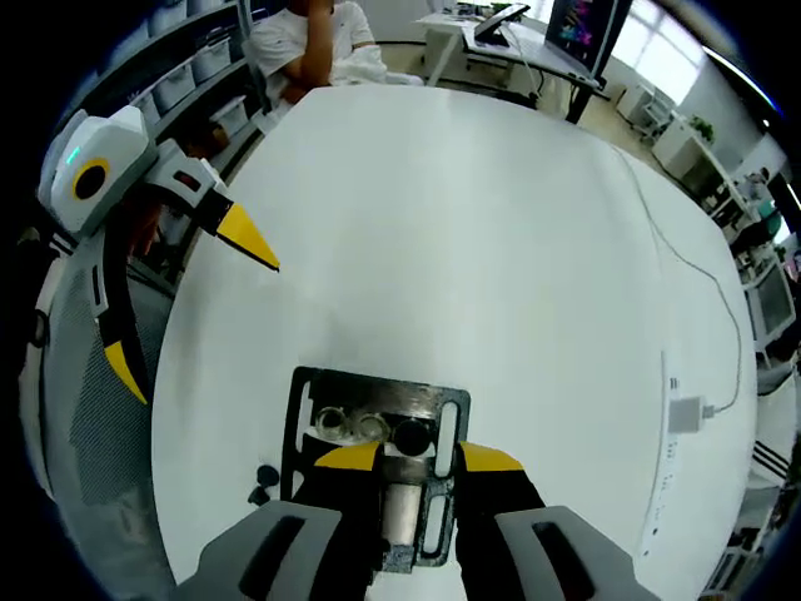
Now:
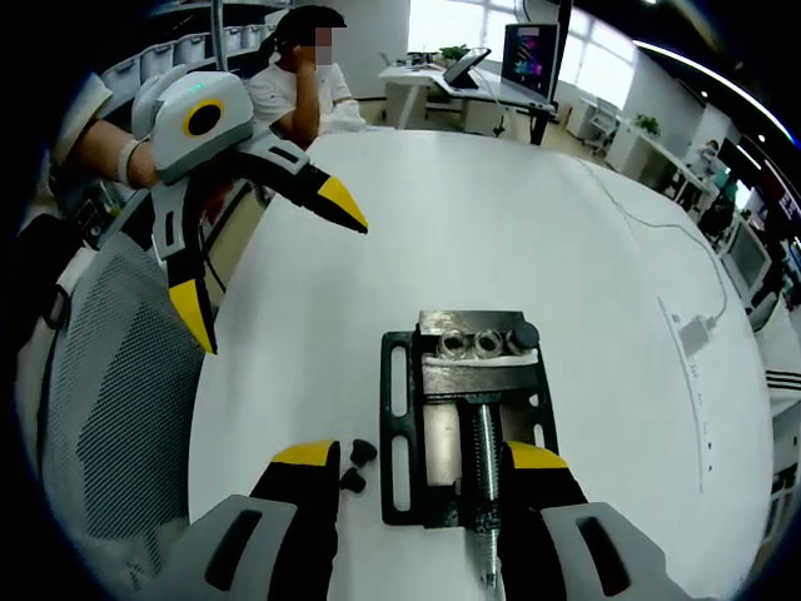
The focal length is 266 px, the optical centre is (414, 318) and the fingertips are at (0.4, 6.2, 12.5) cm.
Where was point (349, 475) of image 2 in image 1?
[256, 492]
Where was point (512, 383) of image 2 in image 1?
[392, 473]
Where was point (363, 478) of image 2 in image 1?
[268, 495]
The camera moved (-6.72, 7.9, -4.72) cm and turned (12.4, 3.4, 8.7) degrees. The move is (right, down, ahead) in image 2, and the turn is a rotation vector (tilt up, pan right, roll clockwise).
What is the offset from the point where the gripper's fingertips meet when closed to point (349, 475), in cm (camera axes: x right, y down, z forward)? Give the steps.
In image 1: (256, 492)
Lens distortion: too large to triangulate
Depth by eye ≈ 15.8 cm
Right of the camera ≈ -4.5 cm
Down from the camera ≈ 11.0 cm
From the fingertips = (right, down, depth) − fingertips = (-4.5, 11.0, 15.8) − (0.4, 6.2, 12.5) = (-4.9, 4.8, 3.3) cm
Between the fingers? no
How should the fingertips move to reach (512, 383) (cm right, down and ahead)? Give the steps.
In image 1: (392, 473)
Lens distortion: too large to triangulate
Depth by eye ≈ 16.0 cm
Right of the camera ≈ 6.3 cm
Down from the camera ≈ 4.2 cm
From the fingertips = (right, down, depth) − fingertips = (6.3, 4.2, 16.0) − (0.4, 6.2, 12.5) = (5.9, -2.0, 3.5) cm
Between the fingers? no
